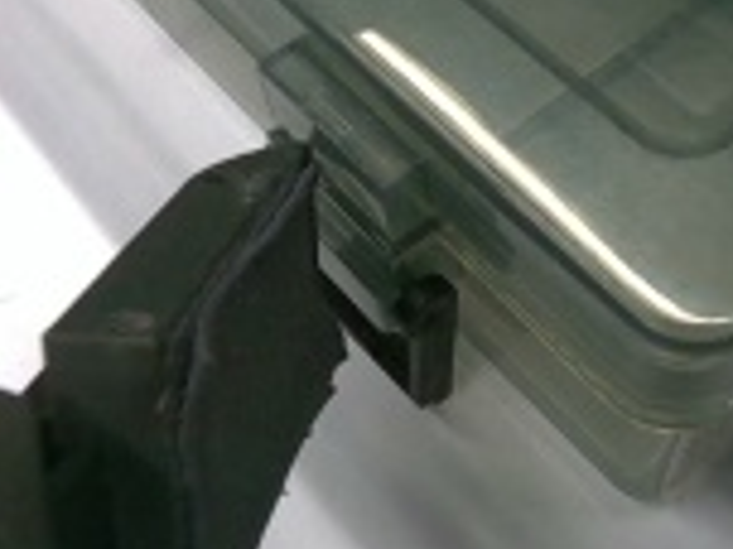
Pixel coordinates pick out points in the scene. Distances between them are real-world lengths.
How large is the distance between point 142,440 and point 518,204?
3.6 cm

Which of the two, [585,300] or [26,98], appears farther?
[26,98]

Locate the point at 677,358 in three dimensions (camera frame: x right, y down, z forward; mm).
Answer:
(25, 7, 81)

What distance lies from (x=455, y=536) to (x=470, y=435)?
12 millimetres

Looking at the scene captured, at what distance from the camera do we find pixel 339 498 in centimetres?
12.4

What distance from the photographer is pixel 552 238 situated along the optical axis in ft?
0.28

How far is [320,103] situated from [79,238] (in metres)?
0.07

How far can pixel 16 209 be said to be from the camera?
14.9 centimetres

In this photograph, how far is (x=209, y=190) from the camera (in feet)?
0.28

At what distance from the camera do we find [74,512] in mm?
67

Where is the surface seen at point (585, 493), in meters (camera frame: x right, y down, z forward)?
(0.025, 0.025, 0.120)

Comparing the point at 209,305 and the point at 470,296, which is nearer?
the point at 209,305

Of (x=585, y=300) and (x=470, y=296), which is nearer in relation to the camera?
(x=585, y=300)

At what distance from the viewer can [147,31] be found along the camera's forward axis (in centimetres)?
16.2

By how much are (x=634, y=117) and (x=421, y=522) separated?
5.5 centimetres

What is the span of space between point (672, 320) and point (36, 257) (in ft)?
0.30

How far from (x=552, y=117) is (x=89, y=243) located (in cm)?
7.6

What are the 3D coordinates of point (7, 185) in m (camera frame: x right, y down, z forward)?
(-0.047, -0.013, 0.151)

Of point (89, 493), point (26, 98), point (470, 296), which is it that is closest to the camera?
point (89, 493)

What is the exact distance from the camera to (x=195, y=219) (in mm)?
82

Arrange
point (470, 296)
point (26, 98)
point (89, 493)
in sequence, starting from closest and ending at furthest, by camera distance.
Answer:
point (89, 493), point (470, 296), point (26, 98)

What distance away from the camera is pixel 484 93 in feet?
0.30

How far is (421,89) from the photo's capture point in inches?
3.69
